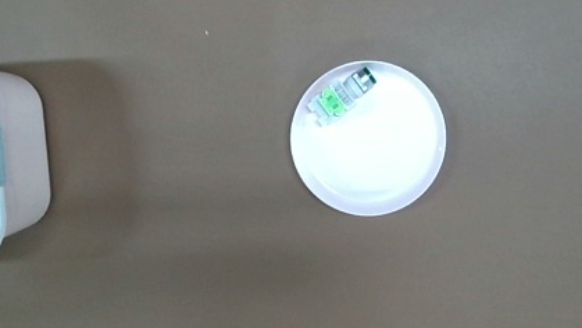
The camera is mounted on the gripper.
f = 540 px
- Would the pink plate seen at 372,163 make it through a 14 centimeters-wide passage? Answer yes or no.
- no
